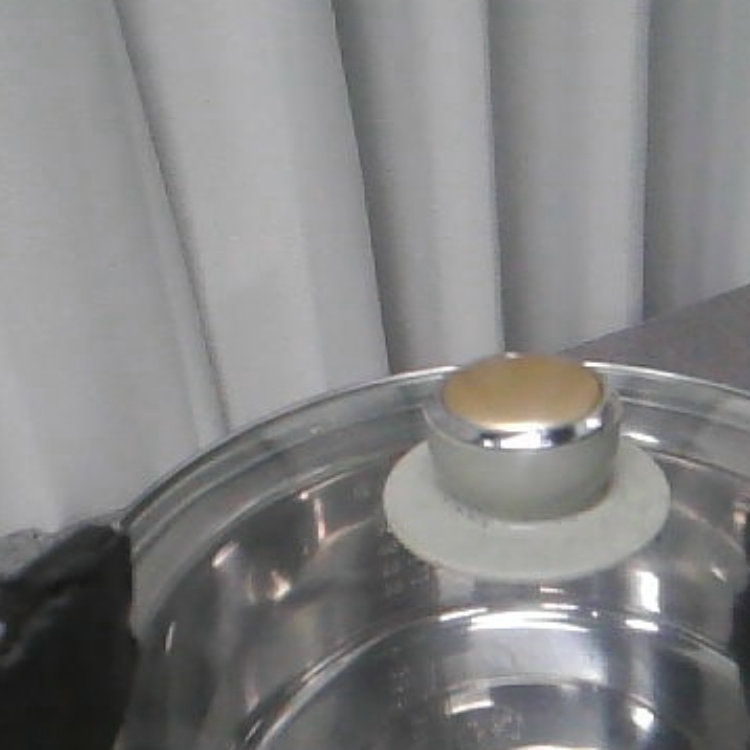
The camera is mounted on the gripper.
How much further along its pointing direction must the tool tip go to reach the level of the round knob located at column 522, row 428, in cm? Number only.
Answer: 10.3
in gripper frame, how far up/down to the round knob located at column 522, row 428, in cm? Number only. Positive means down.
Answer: 2.2
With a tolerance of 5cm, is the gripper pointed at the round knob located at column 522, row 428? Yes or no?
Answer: Yes
